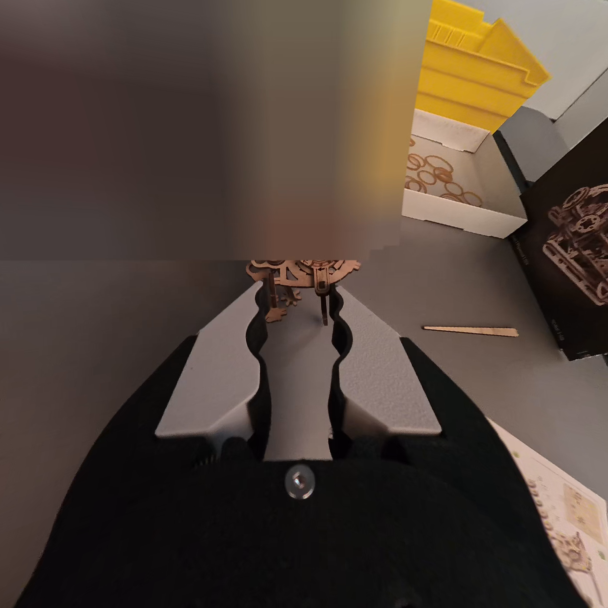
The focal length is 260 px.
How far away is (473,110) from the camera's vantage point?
36.7 centimetres

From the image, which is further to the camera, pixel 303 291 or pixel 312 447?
pixel 303 291

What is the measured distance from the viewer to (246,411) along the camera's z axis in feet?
0.226

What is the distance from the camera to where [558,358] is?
25.7cm

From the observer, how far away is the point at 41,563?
43mm

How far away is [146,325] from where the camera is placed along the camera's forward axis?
193mm

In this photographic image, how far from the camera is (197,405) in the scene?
6.9 centimetres

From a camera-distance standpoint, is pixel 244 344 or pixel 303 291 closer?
pixel 244 344

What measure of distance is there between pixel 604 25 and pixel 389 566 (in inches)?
142.75

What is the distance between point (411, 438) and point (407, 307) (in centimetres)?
20.4

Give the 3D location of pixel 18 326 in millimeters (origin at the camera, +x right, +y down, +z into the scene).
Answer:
(-196, 16, 176)

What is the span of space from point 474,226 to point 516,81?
0.208 metres

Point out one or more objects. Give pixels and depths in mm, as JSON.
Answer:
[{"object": "yellow bin", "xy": [460, 75], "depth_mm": 331}, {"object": "assembly", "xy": [302, 275], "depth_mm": 149}, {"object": "wooden stick", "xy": [470, 330], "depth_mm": 247}, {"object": "black kit box", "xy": [575, 246], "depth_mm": 255}]

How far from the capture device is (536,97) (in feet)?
7.589

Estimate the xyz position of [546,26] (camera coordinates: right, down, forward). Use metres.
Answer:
(1.845, -2.110, 1.939)

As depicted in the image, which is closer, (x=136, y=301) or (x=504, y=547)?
(x=504, y=547)

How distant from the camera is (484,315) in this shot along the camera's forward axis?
0.865ft

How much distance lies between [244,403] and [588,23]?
11.645ft
